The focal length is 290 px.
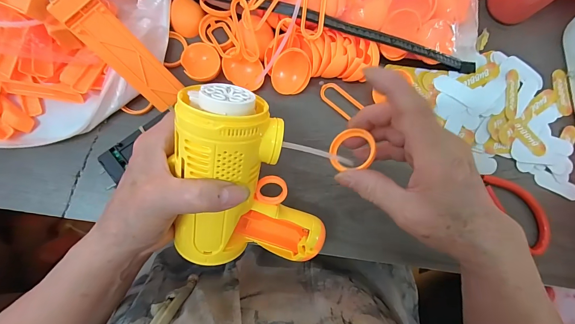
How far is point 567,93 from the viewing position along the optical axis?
0.323m

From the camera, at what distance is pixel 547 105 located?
0.317 metres

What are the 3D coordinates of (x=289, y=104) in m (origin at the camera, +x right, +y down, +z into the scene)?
(0.002, -0.059, 0.298)

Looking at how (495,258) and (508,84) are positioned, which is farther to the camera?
(508,84)

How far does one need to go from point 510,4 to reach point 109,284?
1.503ft

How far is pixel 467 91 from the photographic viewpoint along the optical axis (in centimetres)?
29.9

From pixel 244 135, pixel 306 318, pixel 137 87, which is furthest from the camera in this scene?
pixel 137 87

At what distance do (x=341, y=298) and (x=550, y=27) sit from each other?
38.0 cm

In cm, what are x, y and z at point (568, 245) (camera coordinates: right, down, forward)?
(29.8, 8.9, 30.9)

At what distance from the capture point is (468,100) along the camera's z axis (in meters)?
0.300

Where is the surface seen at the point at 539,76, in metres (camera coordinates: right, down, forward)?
(0.274, -0.093, 0.317)

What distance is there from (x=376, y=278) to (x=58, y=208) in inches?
14.65

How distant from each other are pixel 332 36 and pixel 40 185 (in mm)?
300

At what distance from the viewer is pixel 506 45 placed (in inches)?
12.78

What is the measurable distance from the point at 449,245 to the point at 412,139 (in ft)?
0.232

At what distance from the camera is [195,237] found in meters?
0.208

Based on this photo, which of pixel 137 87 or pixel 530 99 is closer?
pixel 137 87

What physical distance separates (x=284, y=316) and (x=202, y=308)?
0.062m

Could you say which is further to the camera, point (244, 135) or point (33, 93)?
point (33, 93)

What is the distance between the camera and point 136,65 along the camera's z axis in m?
0.248

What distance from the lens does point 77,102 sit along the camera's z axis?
0.270m

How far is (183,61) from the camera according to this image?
27.8 cm

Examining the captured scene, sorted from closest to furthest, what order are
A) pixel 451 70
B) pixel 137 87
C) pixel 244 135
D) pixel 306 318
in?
1. pixel 244 135
2. pixel 306 318
3. pixel 137 87
4. pixel 451 70
